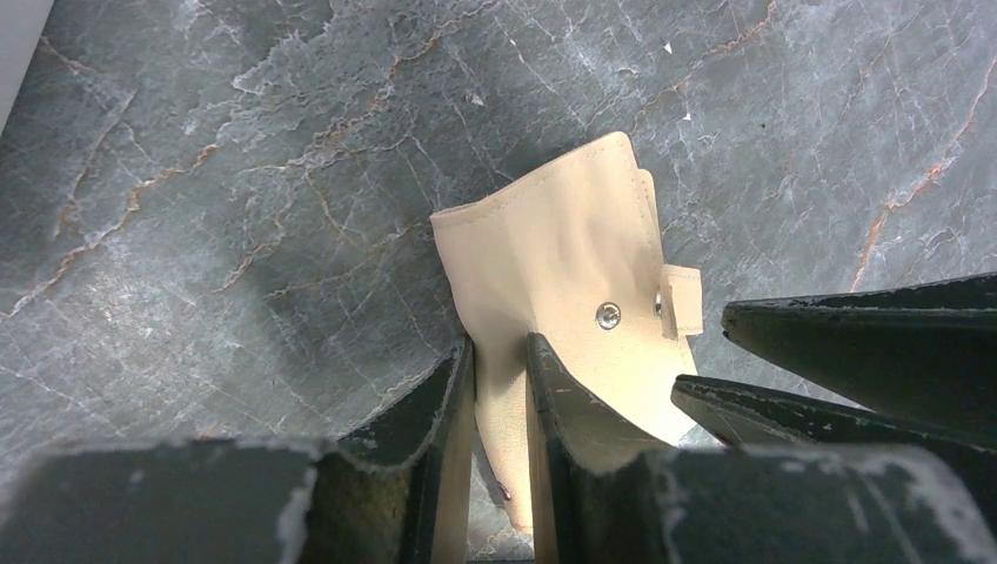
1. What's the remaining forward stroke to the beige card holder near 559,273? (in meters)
0.015
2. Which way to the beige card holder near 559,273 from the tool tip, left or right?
right
